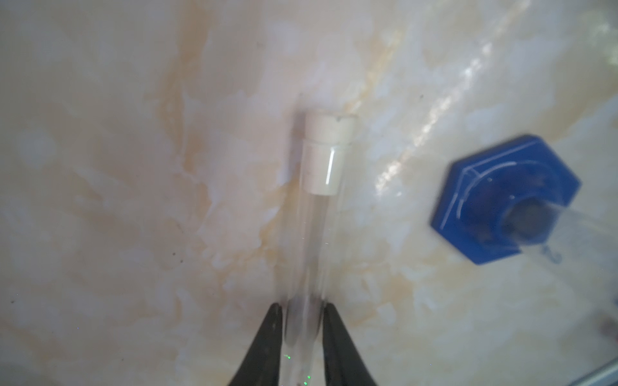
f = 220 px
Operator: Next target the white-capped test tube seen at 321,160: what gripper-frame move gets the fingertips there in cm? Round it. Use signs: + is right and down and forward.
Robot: (+1, -7, +0)
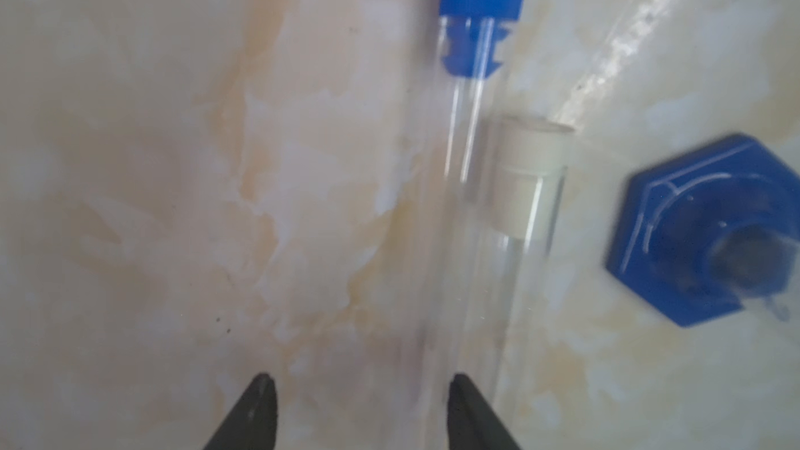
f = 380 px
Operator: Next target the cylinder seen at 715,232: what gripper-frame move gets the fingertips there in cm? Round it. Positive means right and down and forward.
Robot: (+8, -4, +1)
